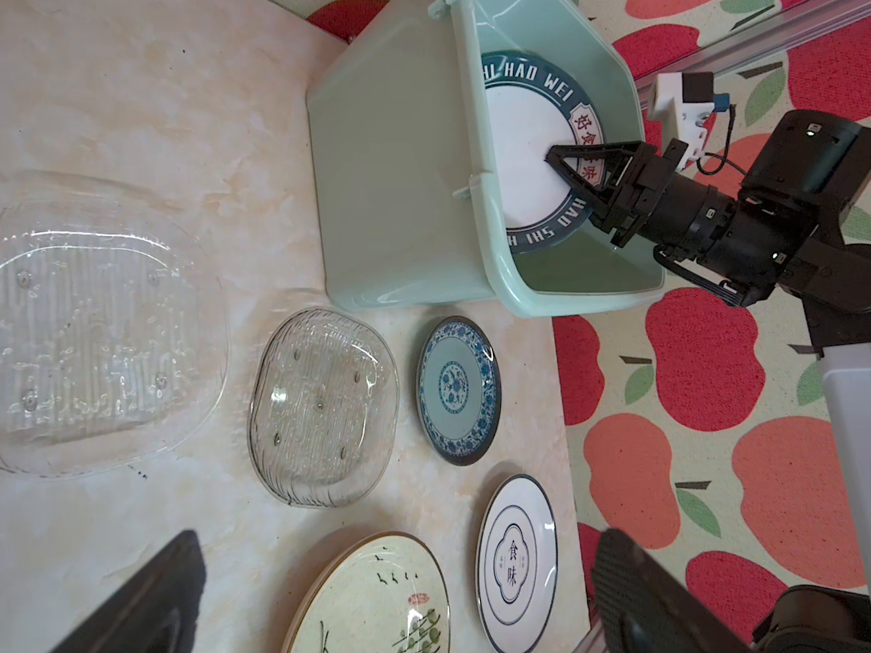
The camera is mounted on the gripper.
> side-to-side offset of the plastic bin near (413, 228) from fingertips
Measure in centimeters.
Right by 1.1 centimetres
> if the hand moves 50 centimetres straight ahead, does it still fall short of the plastic bin near (413, 228)
No
